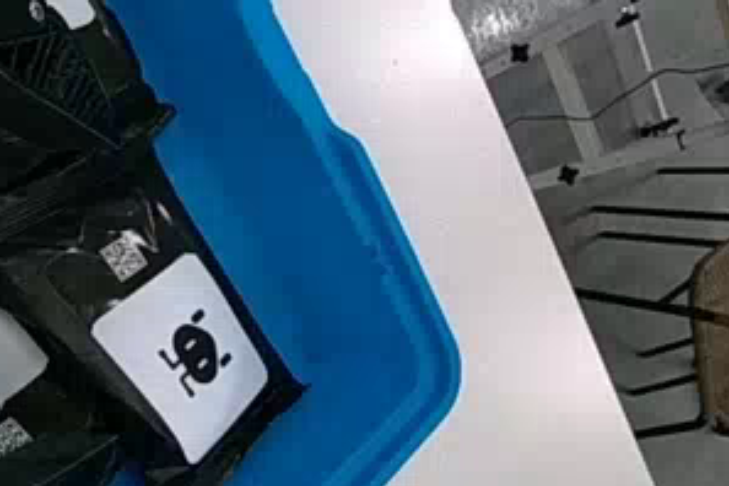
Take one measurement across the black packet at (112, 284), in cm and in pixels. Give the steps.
Actual size ~ 13.0 cm
Endpoints: (33, 187), (248, 449)
Size in pixels = sqrt((248 - 33)**2 + (449 - 187)**2) = 339 px
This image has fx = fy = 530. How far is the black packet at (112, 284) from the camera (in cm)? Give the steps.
Distance from the camera = focal length * actual size / size in pixels = 530 * 13.0 / 339 = 20.3 cm
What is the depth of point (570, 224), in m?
1.668
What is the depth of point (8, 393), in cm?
18.3
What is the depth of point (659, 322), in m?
1.912
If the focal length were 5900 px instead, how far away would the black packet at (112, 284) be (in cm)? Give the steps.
Distance from the camera = focal length * actual size / size in pixels = 5900 * 13.0 / 339 = 226.3 cm
